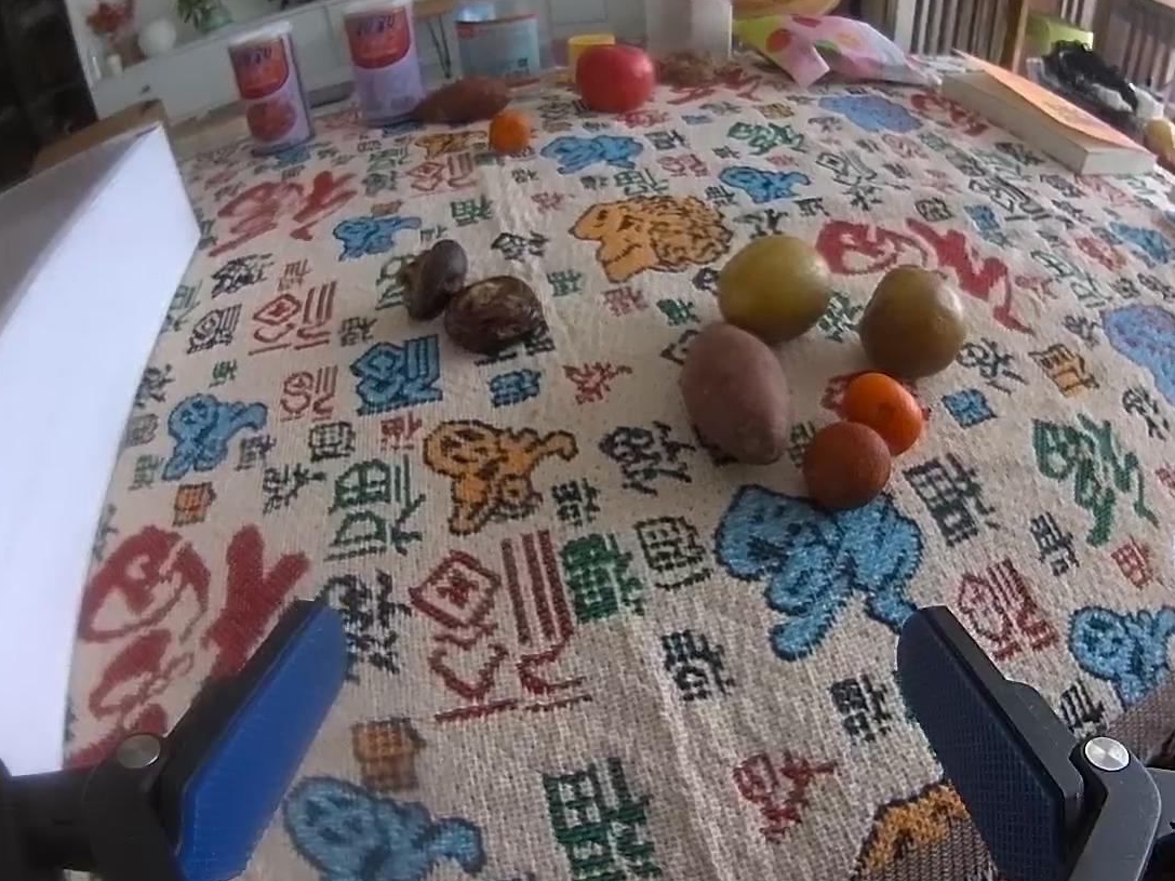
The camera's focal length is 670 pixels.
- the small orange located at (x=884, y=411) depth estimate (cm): 23.1
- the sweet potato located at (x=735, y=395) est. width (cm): 3.8
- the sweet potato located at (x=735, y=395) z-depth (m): 0.231
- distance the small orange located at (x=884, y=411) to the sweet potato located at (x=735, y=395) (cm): 5.7
